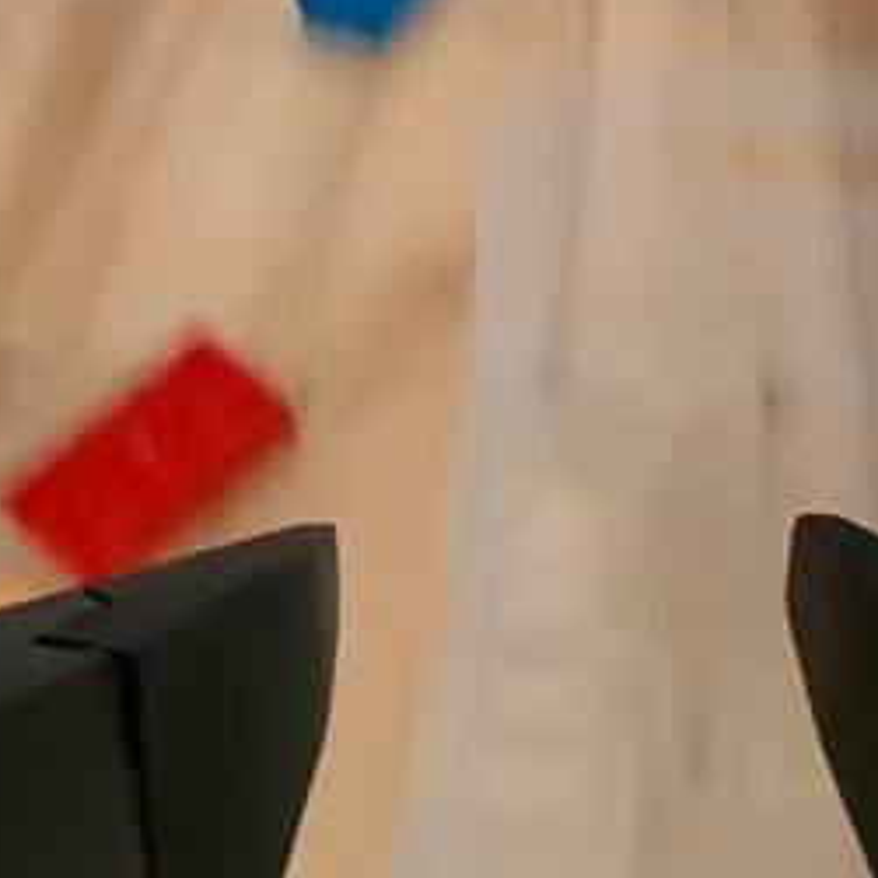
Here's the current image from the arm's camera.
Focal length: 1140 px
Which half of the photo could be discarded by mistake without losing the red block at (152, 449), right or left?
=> right
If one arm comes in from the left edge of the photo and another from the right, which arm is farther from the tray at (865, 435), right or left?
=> left
